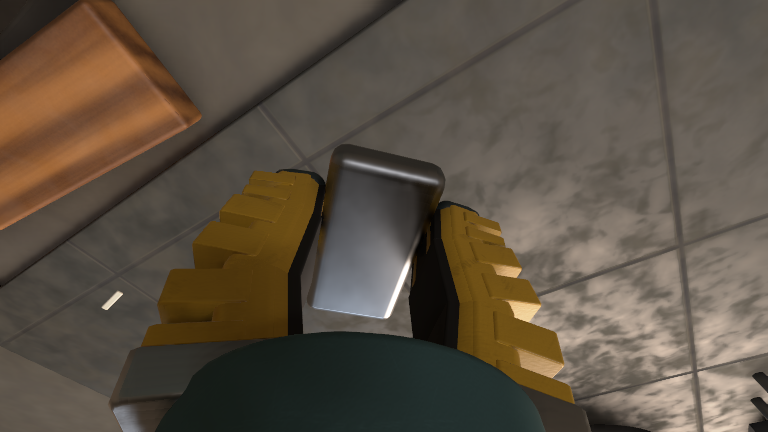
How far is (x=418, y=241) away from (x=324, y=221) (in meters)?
0.035

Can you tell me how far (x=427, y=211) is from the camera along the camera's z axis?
0.112 m

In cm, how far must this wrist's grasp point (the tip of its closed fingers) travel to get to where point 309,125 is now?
20.6

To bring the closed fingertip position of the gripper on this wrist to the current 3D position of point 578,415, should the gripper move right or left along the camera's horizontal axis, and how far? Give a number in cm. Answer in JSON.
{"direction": "right", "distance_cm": 4.0}

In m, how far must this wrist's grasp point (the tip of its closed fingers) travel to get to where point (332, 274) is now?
0.024

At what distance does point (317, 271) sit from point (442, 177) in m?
0.061

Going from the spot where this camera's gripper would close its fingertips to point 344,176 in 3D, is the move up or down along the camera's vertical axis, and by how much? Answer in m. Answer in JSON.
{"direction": "up", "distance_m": 0.021}

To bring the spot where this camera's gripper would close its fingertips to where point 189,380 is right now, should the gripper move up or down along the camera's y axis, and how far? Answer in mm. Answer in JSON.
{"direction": "down", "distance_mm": 17}

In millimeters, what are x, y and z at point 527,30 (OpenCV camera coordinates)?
(110, -142, 248)

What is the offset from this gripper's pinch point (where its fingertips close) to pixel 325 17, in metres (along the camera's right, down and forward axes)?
(-0.041, -0.162, 0.131)

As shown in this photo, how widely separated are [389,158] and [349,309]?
0.234 feet

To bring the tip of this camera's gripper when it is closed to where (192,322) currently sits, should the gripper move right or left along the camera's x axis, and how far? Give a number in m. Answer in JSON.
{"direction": "left", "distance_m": 0.030}

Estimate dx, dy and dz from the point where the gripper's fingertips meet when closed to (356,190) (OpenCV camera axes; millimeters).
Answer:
(-5, -17, -11)

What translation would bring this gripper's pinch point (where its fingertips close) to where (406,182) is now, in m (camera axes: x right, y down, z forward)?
(0.012, -0.019, -0.013)

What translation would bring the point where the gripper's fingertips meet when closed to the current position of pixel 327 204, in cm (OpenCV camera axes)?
(-1.5, -1.2, -0.7)

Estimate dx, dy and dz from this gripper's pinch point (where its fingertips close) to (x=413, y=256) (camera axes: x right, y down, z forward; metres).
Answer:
(0.016, 0.007, 0.007)

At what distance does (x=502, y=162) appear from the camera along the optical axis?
310mm

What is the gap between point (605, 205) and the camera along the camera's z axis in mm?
337

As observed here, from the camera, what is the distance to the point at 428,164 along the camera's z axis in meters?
0.110

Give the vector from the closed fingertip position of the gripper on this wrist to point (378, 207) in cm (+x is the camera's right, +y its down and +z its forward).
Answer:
(0.3, -1.1, -0.7)
